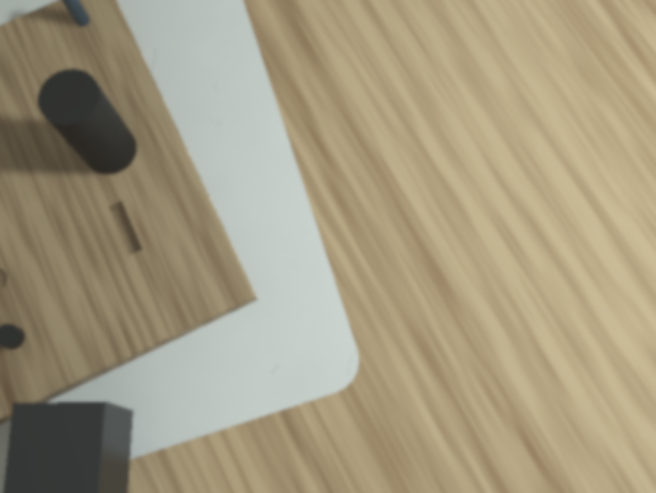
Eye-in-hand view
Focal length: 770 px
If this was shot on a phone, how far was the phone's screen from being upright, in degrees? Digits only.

72

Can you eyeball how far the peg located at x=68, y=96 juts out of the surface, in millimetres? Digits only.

54

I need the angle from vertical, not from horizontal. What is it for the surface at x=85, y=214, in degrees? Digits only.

90

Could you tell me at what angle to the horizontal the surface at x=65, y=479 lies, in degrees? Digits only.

0

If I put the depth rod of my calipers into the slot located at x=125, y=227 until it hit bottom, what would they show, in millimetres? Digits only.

6

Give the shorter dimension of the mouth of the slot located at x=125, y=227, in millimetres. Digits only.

7

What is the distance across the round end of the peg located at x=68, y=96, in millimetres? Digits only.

26

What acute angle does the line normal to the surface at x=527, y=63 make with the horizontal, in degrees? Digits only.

90

